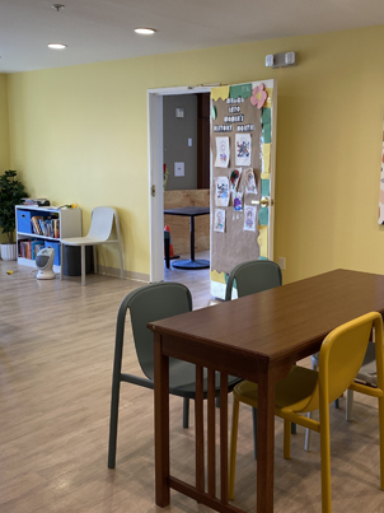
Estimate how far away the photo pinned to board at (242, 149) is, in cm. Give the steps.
Opposite edges: (242, 133), (242, 166)
True size ≈ 29.9 cm
Size in the image = 166 - 133 = 33 px
Focal length ≈ 560 px
Distance from the camera = focal length · true size / size in the image = 560 · 29.9 / 33 = 507.4 cm
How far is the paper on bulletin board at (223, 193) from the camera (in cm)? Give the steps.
Opposite edges: (222, 175), (222, 206)
True size ≈ 29.2 cm
Size in the image = 206 - 175 = 31 px
Distance from the camera = focal length · true size / size in the image = 560 · 29.2 / 31 = 527.5 cm
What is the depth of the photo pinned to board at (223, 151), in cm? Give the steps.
Opposite edges: (222, 136), (222, 167)
True size ≈ 29.5 cm
Size in the image = 167 - 136 = 31 px
Distance from the camera = focal length · true size / size in the image = 560 · 29.5 / 31 = 532.9 cm
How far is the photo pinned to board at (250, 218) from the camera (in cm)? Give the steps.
Opposite edges: (250, 205), (249, 231)
True size ≈ 23.4 cm
Size in the image = √((250 - 249)² + (231 - 205)²) = 26 px
Distance from the camera = focal length · true size / size in the image = 560 · 23.4 / 26 = 504.0 cm
